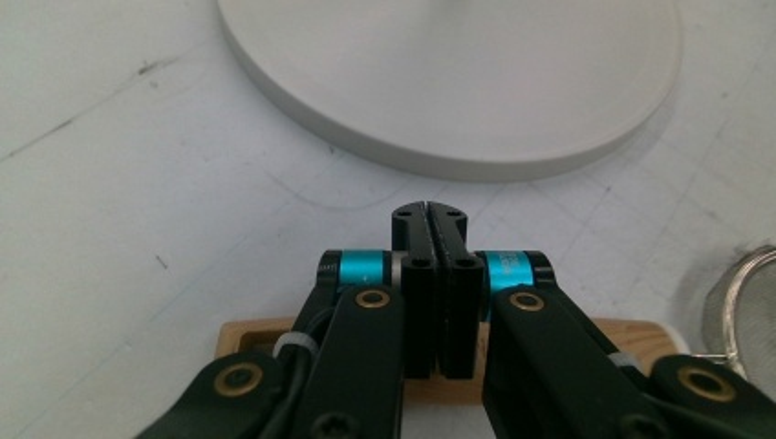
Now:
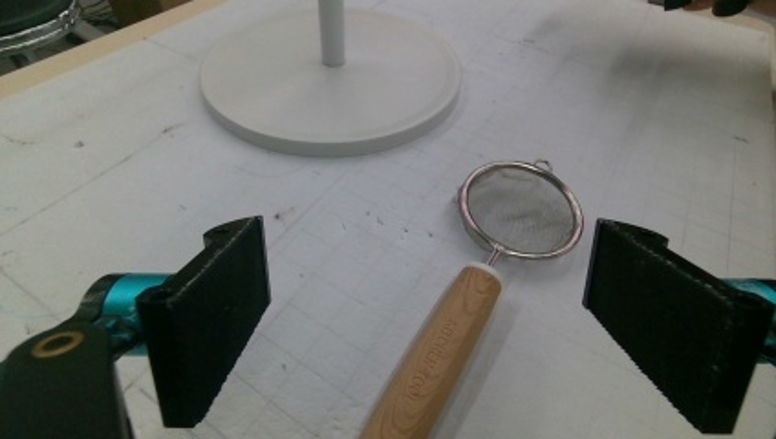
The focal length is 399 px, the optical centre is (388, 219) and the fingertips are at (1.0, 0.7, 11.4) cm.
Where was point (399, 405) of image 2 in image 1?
out of view
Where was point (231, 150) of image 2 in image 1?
[263, 135]
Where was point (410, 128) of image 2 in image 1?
[591, 149]
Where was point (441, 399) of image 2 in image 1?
out of view
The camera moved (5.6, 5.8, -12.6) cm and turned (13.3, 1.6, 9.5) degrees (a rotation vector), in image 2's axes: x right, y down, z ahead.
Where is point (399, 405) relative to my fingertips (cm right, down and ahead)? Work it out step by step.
In image 1: out of view, so can't triangulate
Estimated depth ≈ 15.5 cm
Right of the camera = (x - centre x) · depth / focal length = (399 - 388) · 15.5 / 399 = 0.4 cm
Down from the camera = (y - centre y) · depth / focal length = (405 - 219) · 15.5 / 399 = 7.2 cm
From the fingertips = (right, down, depth) - fingertips = (0.4, 7.2, 15.5) - (1.0, 0.7, 11.4) = (-0.6, 6.5, 4.1) cm
Is that point where the fingertips would close? no
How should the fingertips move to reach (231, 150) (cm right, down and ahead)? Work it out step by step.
In image 1: (263, 135)
Lens distortion: small
Without the rotation = (263, 135) rotated by (-13.3, -1.6, -9.5) degrees = (248, 251)
Disparity in y = 251 - 150 = 101 px
Pixels from centre = 251 - 219 = 32 px
Depth = (focal length · move down - pixels from centre · move ahead) / disparity = (399 · 5.8 - 32 · (-12.6)) / 101 = (2314.2 - (-403.2)) / 101 = 2717.4 / 101 = 26.9 cm
Right of the camera = (x - centre x) · depth / focal length = (231 - 388) · 26.9 / 399 = -10.6 cm
Down from the camera = (y - centre y) · depth / focal length = (150 - 219) · 26.9 / 399 = -4.7 cm
From the fingertips = (right, down, depth) - fingertips = (-10.6, -4.7, 26.9) - (1.0, 0.7, 11.4) = (-11.6, -5.4, 15.5) cm
Is that point where the fingertips would close? no
